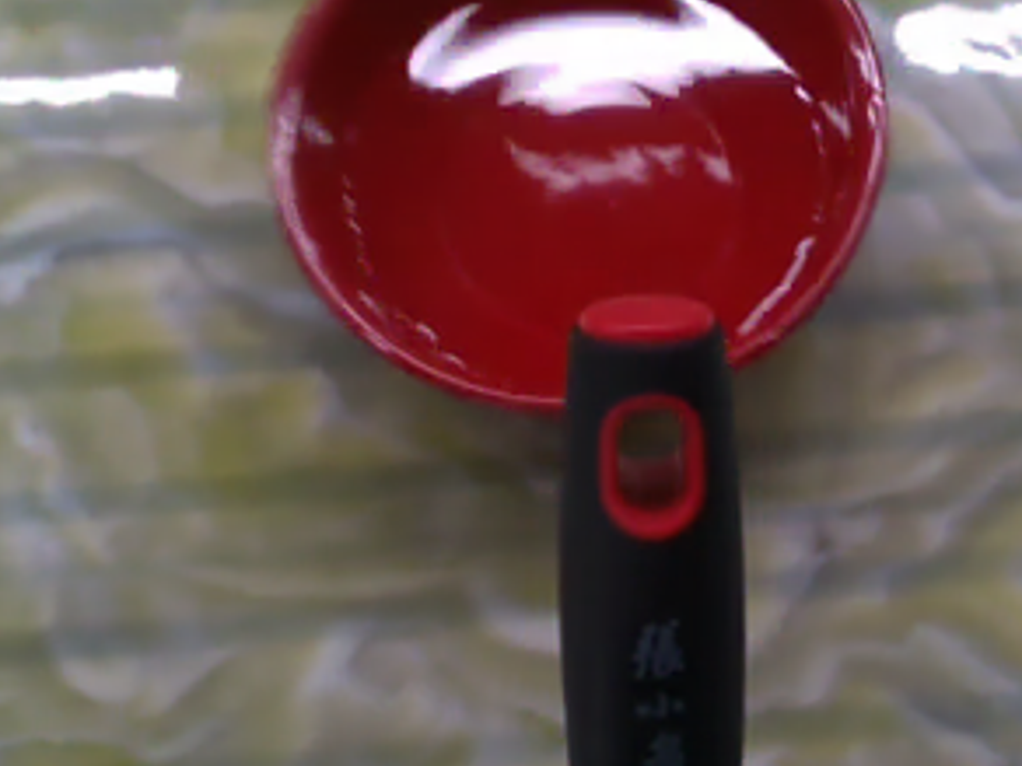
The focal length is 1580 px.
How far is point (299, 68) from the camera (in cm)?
42.7
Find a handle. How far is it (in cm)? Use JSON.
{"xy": [652, 477], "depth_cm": 14.0}
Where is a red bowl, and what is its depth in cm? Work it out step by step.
Location: (582, 106)
Endpoints: (274, 166), (883, 166)
Apparent size = 883 - 274 = 609 px
True size: about 16.1 cm
Distance from the camera = focal length * true size / apparent size = 1580 * 16.1 / 609 = 41.8 cm
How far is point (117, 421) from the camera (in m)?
0.45
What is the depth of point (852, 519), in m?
0.44
